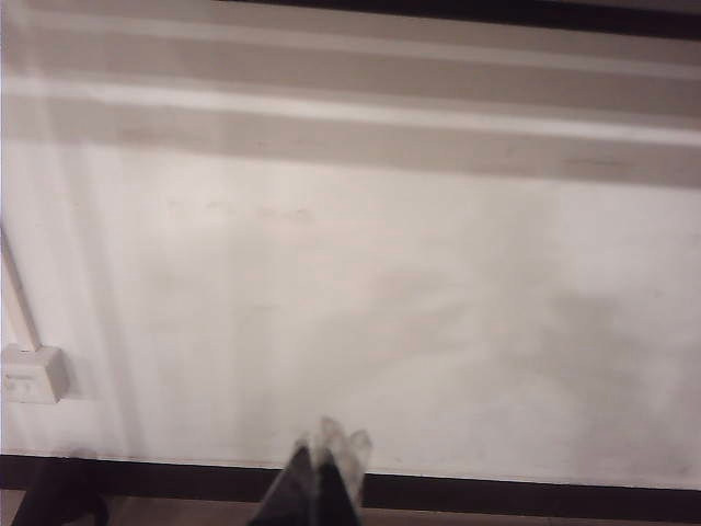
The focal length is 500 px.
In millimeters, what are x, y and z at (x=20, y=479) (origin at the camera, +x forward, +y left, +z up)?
(568, 389, -247)

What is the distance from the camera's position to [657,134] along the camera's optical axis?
0.37m

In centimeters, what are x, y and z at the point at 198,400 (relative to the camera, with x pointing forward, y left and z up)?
(50.9, 16.4, -13.9)

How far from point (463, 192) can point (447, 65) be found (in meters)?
0.09

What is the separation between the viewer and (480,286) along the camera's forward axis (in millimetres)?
432

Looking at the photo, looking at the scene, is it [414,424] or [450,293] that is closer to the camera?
[450,293]

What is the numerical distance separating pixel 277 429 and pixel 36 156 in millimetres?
338

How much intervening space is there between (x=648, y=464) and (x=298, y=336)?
43.2 centimetres

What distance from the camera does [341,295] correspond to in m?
0.44

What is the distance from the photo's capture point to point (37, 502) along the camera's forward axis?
531 millimetres

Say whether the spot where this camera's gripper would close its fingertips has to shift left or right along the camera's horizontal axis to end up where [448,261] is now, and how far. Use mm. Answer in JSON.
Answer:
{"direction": "right", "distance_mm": 84}

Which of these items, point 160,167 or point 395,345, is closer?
point 160,167

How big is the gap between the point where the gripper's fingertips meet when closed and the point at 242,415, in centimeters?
45.7

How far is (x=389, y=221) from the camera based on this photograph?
0.40 metres

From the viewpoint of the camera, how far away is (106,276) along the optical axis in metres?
0.43

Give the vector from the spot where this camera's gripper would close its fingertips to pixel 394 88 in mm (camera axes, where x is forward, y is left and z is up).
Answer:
(251, -34, 160)

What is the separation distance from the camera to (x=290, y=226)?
0.40 m

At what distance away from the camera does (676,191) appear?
390 millimetres

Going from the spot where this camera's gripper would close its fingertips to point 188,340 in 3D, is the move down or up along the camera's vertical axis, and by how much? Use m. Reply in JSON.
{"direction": "down", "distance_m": 0.033}

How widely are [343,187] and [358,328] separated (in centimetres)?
14.1

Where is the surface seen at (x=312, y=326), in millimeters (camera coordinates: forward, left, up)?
(455, 43, -57)

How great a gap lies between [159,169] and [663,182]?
1.264 ft

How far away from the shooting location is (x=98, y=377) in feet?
1.61

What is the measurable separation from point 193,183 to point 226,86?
8.0cm

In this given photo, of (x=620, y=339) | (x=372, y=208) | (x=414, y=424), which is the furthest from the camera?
(x=414, y=424)

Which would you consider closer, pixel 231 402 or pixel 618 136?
pixel 618 136

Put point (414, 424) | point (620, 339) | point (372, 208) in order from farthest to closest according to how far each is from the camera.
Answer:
point (414, 424)
point (620, 339)
point (372, 208)
